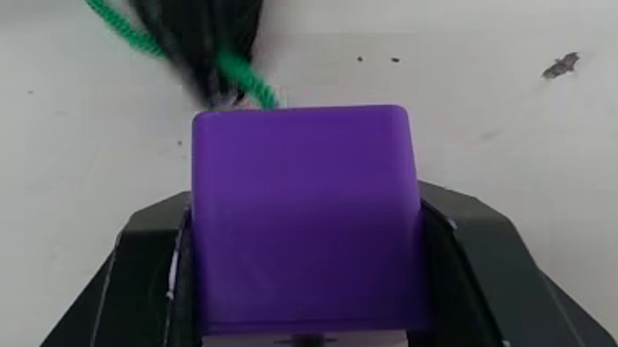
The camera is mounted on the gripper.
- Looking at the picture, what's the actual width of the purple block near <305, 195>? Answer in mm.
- 28mm
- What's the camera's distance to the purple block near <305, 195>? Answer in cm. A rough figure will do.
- Close to 8cm.
